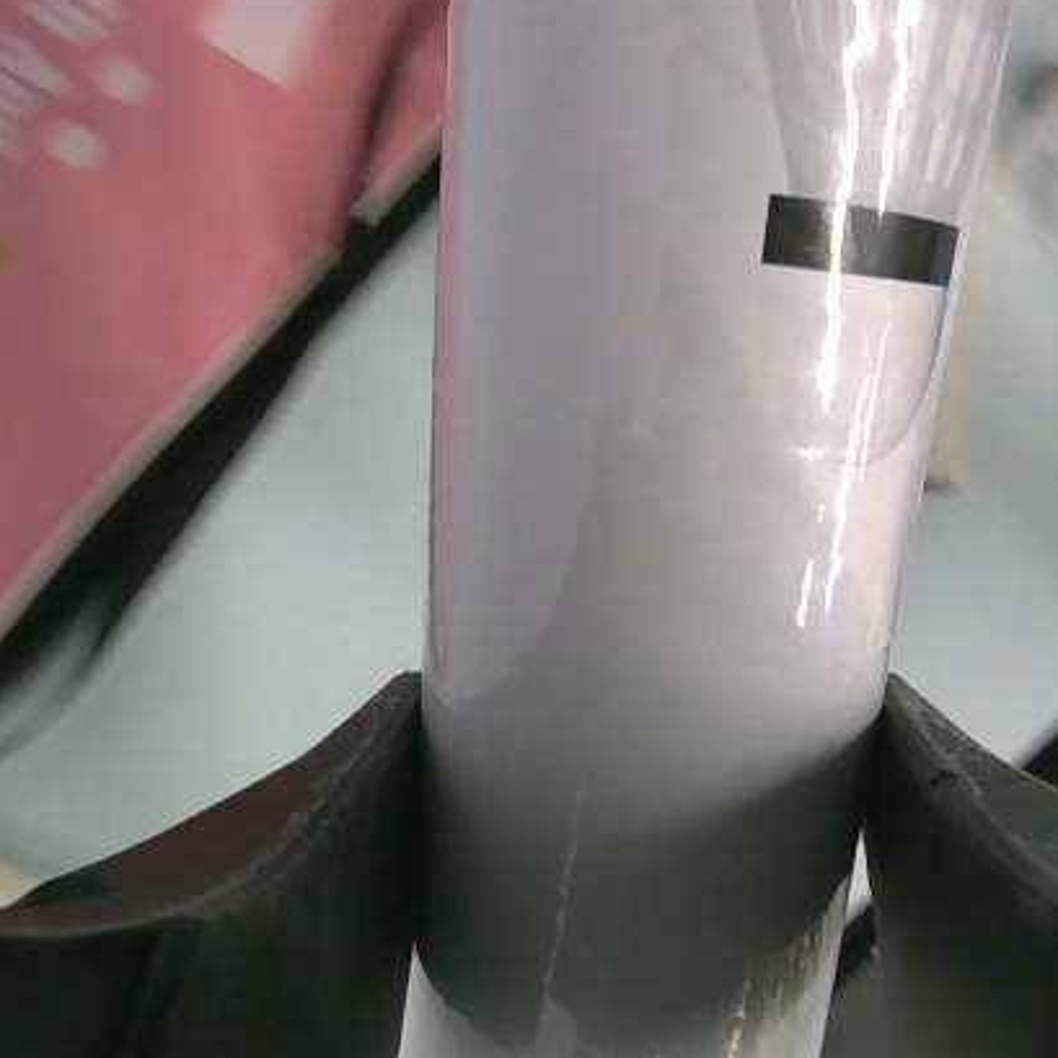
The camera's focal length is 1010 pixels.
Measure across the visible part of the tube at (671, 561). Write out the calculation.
True size ≈ 5.4 cm
Edges: (429, 548), (899, 575)
Size in pixels = √((899 - 429)² + (575 - 548)²) = 471 px
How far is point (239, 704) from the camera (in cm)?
31.7
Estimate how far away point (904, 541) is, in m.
0.119
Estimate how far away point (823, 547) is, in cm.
10.7
